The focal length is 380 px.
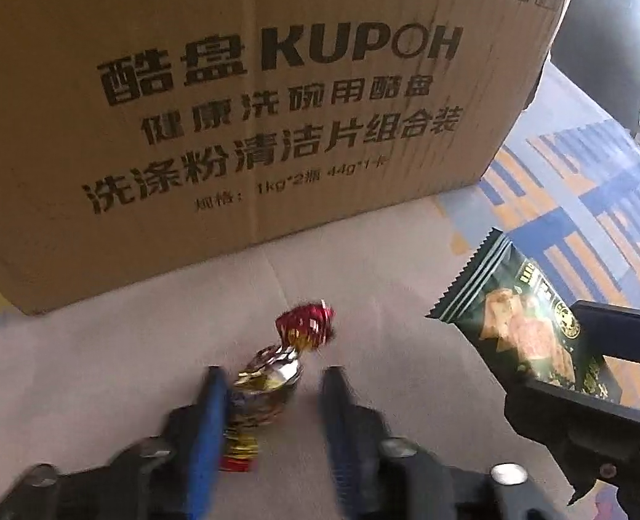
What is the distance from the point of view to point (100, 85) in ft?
0.222

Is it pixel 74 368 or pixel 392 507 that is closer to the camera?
pixel 392 507

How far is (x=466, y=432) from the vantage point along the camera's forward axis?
12.2 centimetres

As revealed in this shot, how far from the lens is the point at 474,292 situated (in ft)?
0.341

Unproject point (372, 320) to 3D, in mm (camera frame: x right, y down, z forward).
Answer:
(20, 23, 143)

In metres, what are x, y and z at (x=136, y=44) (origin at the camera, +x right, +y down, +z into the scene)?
(-0.037, -0.047, 0.065)

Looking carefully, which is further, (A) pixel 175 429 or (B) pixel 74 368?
(B) pixel 74 368

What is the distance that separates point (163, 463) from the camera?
0.067 m

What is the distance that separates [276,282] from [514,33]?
0.132m

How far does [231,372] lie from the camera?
0.411 ft

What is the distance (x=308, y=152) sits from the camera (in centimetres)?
11.9

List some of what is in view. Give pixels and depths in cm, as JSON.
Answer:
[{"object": "brown cardboard box", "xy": [215, 66], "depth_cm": 7.9}, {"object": "foil-wrapped candy", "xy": [271, 386], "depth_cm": 10.7}]

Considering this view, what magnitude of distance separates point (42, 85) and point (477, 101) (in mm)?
141

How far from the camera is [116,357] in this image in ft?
0.401

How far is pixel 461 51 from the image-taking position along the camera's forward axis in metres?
0.104

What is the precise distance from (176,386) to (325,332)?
56 millimetres

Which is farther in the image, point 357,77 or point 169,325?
point 169,325

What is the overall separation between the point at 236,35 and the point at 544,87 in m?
0.345
